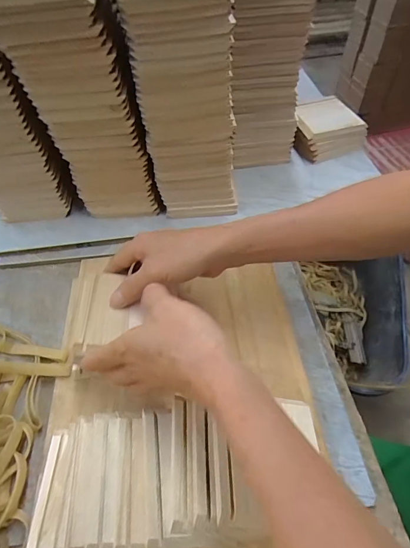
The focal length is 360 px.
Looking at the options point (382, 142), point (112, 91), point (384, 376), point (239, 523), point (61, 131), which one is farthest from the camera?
point (382, 142)

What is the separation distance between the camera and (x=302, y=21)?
0.415 m

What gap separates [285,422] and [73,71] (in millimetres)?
356

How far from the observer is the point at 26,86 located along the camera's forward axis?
0.348 metres

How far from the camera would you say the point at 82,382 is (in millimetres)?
374

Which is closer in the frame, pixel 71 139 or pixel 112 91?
pixel 112 91

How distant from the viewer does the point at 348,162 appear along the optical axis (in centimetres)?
57.9

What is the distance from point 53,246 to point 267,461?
400 millimetres

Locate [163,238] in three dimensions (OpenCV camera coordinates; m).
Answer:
(-0.039, -0.034, 0.333)

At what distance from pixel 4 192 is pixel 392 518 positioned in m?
0.549

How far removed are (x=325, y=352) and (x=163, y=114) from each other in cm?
31.4

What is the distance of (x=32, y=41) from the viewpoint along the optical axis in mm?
308

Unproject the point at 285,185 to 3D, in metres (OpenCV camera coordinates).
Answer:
(0.124, -0.138, 0.557)

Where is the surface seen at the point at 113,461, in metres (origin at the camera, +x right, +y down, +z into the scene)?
(-0.074, 0.150, 0.292)

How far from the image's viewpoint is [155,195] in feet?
1.601

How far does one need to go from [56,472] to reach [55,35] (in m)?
0.385

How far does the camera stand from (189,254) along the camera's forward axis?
12.63 inches

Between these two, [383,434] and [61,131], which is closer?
[61,131]

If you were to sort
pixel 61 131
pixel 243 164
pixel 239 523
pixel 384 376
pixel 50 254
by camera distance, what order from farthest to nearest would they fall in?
pixel 384 376 > pixel 243 164 > pixel 50 254 > pixel 61 131 > pixel 239 523

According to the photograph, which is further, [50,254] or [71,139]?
[50,254]

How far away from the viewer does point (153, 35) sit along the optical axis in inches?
12.47

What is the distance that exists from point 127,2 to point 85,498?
0.402m

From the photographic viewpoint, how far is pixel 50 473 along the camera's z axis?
0.316m
